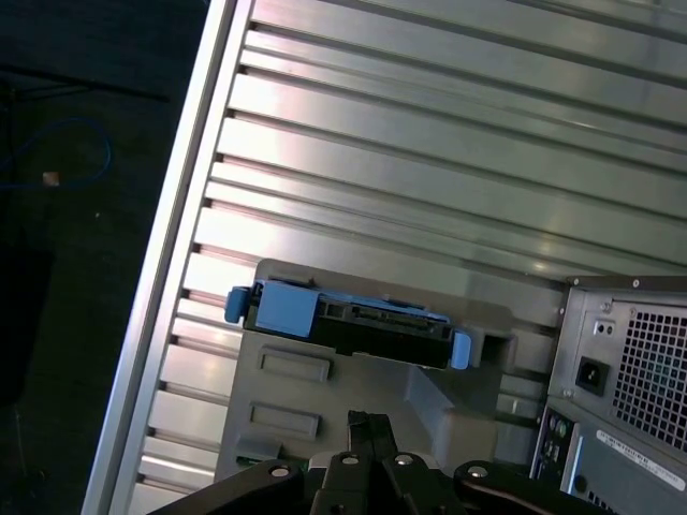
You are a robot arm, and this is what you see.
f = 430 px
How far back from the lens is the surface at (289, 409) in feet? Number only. 1.1
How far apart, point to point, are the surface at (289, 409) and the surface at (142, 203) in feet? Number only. 3.6
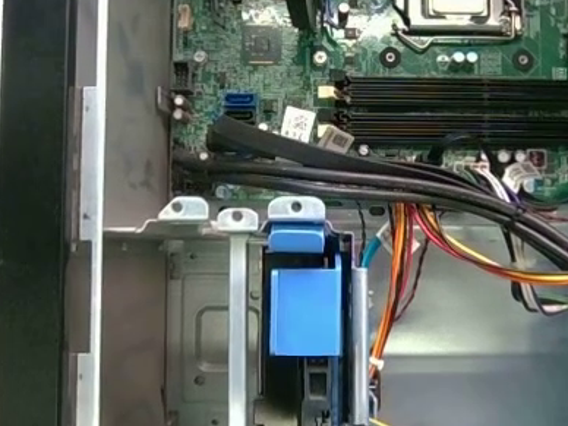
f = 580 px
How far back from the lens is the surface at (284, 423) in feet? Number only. 0.6
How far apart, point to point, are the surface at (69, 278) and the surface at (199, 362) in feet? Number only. 0.6
